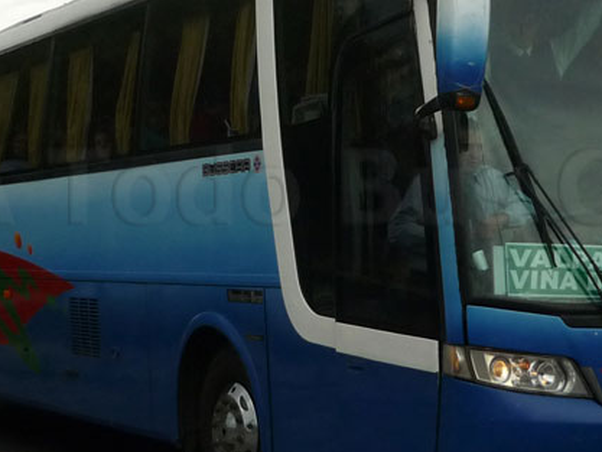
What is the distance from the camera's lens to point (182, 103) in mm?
9021

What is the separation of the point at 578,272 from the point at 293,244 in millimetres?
1784

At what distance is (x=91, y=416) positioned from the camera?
10472 millimetres

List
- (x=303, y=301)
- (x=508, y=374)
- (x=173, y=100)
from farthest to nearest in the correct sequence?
1. (x=173, y=100)
2. (x=303, y=301)
3. (x=508, y=374)

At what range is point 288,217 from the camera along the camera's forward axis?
763cm

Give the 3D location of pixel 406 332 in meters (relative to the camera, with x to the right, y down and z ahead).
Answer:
(0.47, 0.47, 6.60)

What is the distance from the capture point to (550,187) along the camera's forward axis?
250 inches

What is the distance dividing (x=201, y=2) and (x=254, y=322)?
6.89 feet

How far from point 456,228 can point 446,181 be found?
0.70 ft

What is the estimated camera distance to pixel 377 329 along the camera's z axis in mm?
6838

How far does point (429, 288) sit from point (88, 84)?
15.6ft

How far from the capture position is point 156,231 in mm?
9257

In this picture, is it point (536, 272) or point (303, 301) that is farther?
point (303, 301)

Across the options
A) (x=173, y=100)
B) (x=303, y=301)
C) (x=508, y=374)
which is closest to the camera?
(x=508, y=374)

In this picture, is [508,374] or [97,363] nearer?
[508,374]

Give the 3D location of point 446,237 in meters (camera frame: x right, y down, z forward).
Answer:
(0.62, 0.05, 6.36)

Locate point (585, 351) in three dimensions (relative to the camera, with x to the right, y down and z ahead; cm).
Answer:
(118, 52, 618)

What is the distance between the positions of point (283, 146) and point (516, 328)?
200 centimetres

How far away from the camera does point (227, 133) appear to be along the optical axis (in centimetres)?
838

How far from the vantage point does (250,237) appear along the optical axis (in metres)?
8.05

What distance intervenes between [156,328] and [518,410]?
3.59 metres

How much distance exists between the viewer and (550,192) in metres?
6.34

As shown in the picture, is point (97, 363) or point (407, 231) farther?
point (97, 363)
